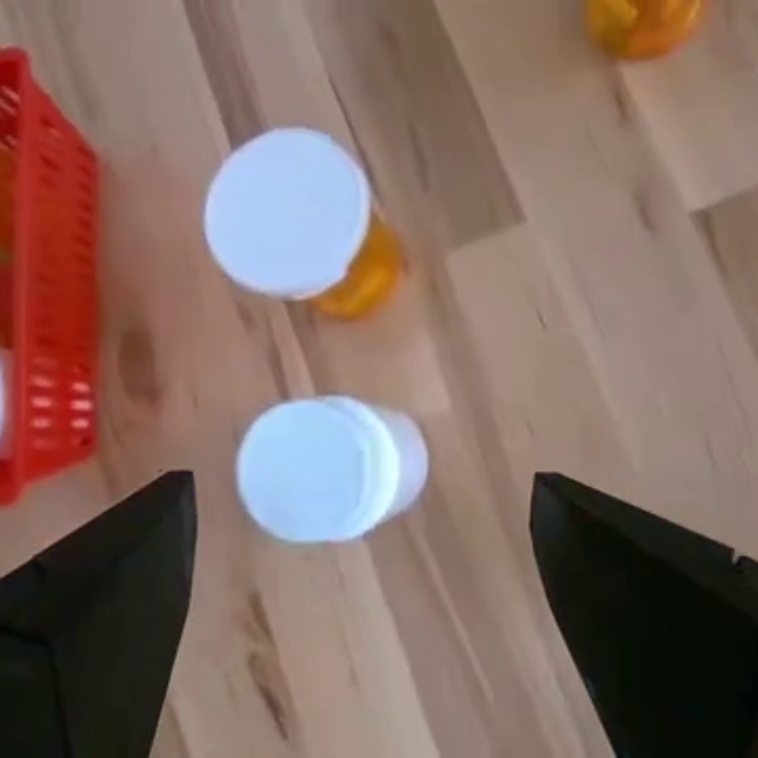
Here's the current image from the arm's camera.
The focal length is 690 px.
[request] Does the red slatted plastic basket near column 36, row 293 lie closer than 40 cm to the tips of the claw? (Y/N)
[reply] Y
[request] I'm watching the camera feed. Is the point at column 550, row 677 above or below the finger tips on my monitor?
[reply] below
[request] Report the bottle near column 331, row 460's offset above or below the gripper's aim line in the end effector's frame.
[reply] 0.8 in down
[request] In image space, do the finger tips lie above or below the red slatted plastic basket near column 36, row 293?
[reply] below
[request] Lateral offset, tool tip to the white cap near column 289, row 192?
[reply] 0.6 in left
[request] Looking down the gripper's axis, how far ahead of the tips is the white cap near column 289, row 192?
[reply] 3.6 in
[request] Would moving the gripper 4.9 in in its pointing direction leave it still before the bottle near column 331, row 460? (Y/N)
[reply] N
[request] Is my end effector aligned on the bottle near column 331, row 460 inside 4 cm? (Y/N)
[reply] Y
